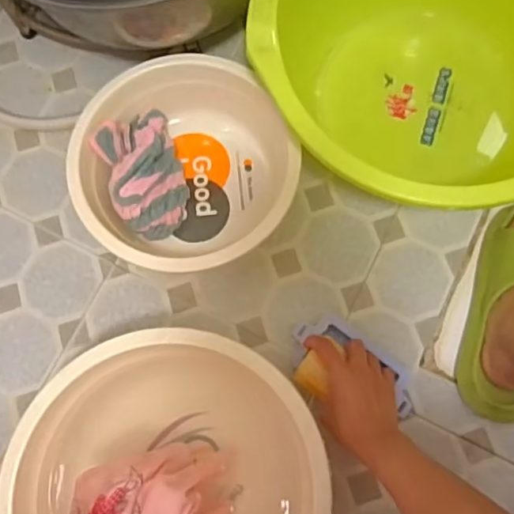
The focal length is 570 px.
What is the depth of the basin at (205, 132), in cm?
70.4
